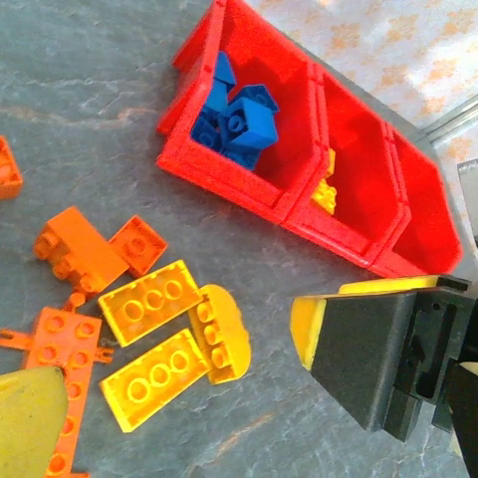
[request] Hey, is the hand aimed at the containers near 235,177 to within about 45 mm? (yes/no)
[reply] Yes.
